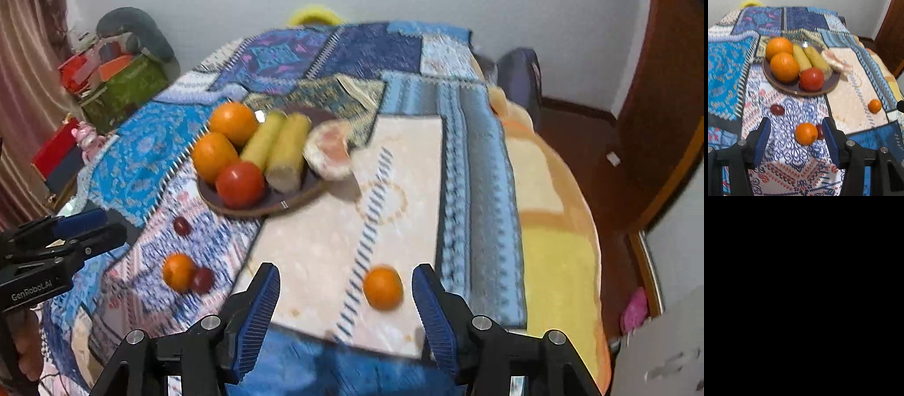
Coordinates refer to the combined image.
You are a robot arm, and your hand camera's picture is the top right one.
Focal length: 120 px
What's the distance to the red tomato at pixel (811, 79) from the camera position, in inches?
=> 8.7 in.
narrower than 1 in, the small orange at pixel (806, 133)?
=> No.
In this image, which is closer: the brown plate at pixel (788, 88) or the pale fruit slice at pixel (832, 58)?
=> The brown plate.
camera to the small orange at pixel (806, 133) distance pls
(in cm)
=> 17.0 cm.
